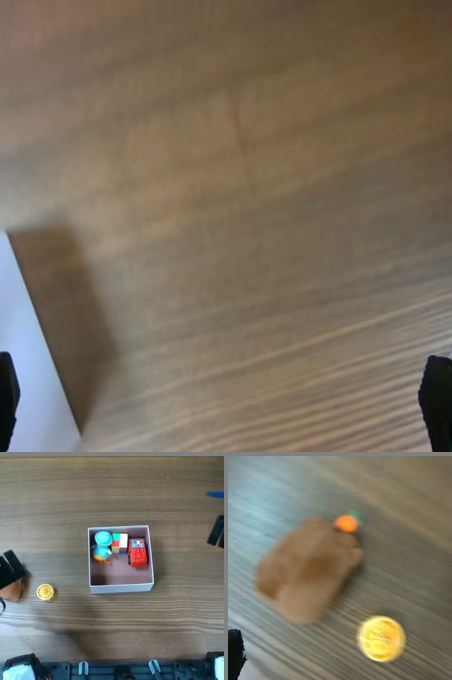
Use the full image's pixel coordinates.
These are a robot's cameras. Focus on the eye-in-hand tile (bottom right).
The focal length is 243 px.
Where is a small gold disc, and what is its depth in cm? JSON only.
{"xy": [381, 638], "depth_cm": 27.9}
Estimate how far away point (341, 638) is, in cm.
29.6
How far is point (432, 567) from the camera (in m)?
0.323
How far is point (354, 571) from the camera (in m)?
0.307
